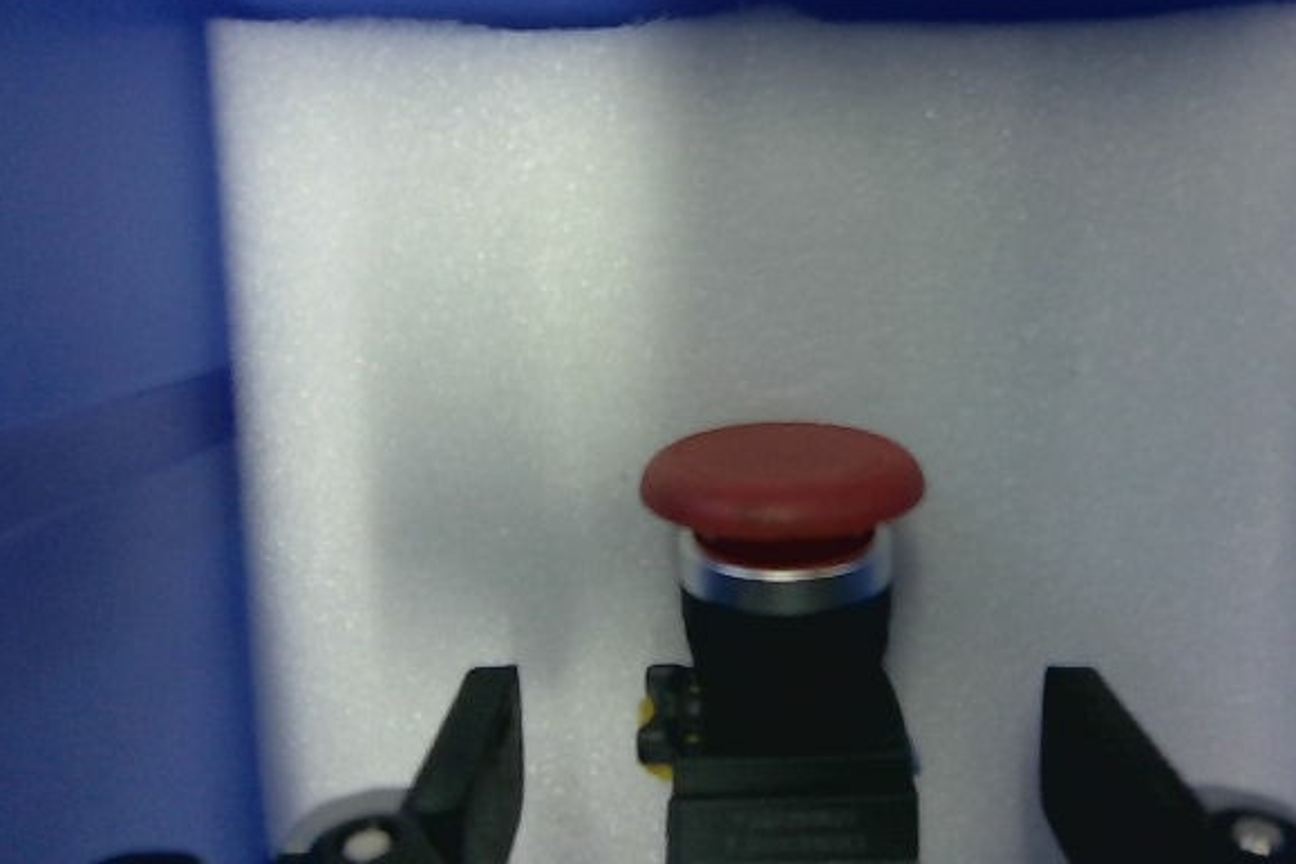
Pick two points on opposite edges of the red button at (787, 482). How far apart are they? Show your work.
Physical size ≈ 3.8 cm
Edges: (641, 486), (923, 480)
Apparent size = √((923 − 641)² + (486 − 480)²) = 282 px
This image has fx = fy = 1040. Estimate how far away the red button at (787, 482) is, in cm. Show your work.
Distance = focal length × physical size ÷ apparent size = 1040 × 3.8 ÷ 282 = 14.0 cm
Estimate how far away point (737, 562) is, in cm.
13.3
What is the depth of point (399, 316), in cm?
16.0
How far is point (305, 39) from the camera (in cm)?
15.5
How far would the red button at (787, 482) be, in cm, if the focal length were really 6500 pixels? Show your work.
Distance = focal length × physical size ÷ apparent size = 6500 × 3.8 ÷ 282 = 87.6 cm
